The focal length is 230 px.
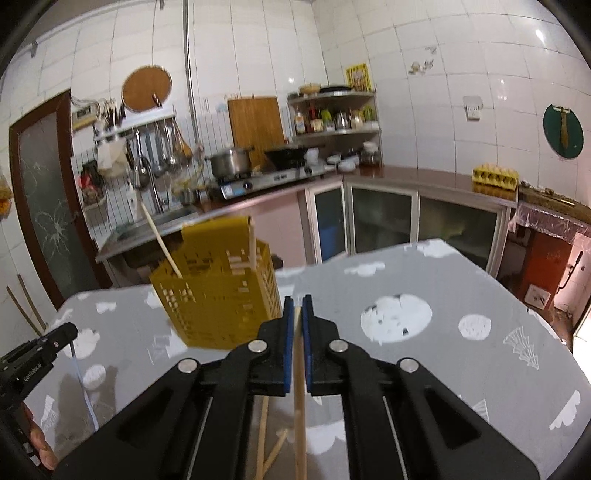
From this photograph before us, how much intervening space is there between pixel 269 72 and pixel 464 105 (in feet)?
5.05

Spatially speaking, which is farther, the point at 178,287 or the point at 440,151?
the point at 440,151

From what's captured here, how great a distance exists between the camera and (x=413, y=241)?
120.8 cm

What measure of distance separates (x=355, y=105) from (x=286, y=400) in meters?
2.07

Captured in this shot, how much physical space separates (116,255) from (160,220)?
1.077ft

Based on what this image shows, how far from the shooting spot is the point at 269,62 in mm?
1481

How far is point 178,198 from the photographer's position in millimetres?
1375

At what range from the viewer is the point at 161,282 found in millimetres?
249

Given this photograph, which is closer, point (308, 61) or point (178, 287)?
point (178, 287)

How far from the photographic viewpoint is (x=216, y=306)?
0.26 m

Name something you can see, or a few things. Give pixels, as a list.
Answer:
- chopstick [300, 406]

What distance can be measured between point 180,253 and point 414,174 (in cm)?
139.9

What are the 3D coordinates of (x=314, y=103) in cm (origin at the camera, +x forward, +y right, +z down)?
(166.9, 15.7, -117.3)

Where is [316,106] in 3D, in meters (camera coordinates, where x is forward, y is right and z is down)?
(1.694, 0.175, -1.162)

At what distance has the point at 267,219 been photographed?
4.242 feet

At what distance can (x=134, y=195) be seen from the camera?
3.841ft

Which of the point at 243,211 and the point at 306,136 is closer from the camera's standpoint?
the point at 243,211

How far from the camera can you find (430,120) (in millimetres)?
1277
